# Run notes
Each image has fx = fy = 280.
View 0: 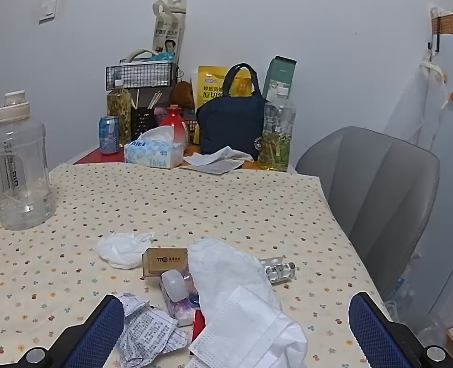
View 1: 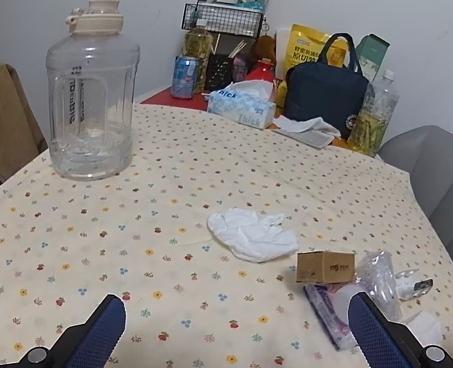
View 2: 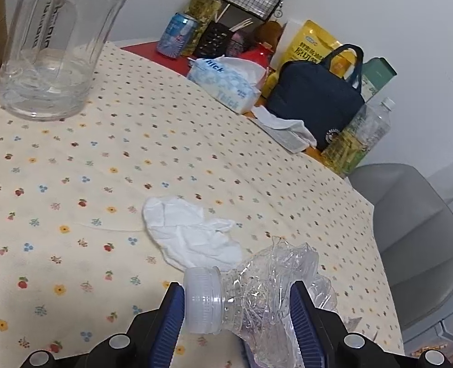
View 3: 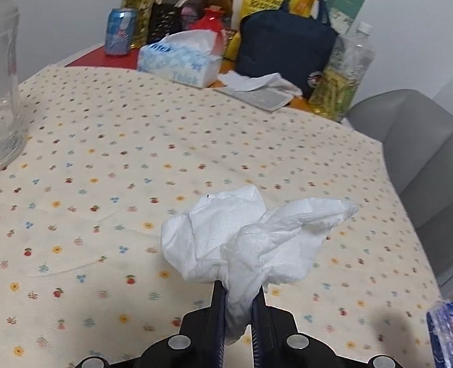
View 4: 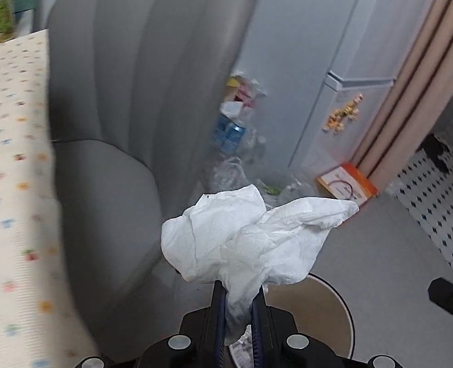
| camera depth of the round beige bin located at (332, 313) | 485 millimetres |
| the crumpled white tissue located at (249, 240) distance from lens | 113 millimetres |
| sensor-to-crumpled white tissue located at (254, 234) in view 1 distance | 273 millimetres |
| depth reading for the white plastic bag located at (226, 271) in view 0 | 247 millimetres |
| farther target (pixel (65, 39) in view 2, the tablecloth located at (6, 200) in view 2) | Pixel (65, 39) in view 2 |
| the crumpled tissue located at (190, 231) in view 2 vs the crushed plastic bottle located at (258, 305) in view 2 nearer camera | The crushed plastic bottle |
